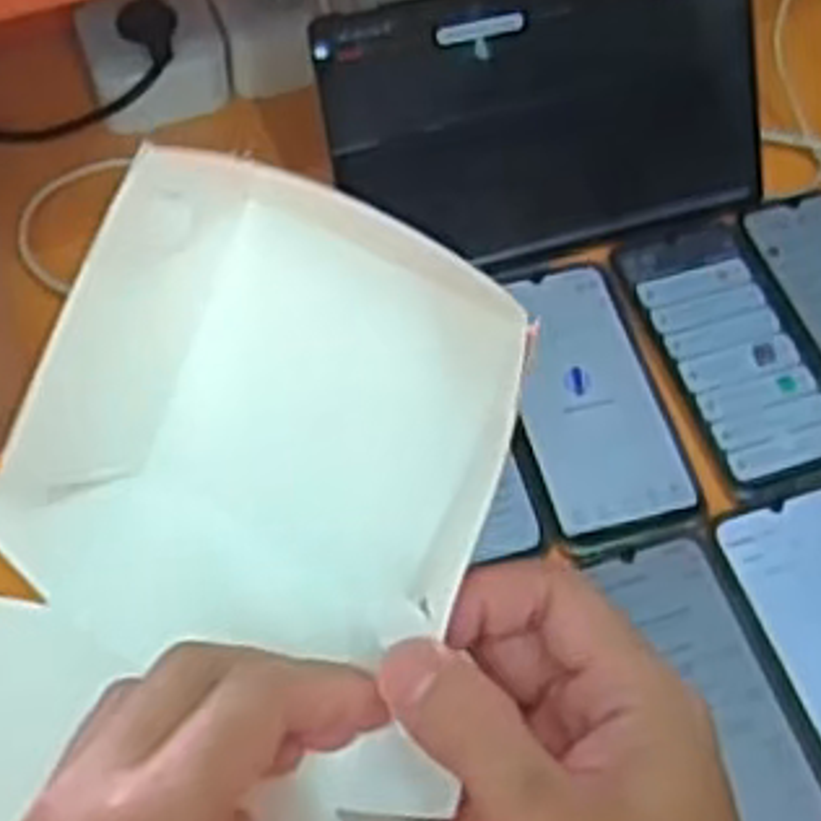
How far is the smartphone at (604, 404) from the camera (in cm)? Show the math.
Edge pixels: (540, 277), (636, 530)
Physical size across the view ≈ 14.3 cm
Size in pixels = √((636 - 540)² + (530 - 277)²) = 271 px
Focal length ≈ 1490 px
Depth = focal length × physical size / size in pixels = 1490 × 14.3 / 271 = 78.6 cm
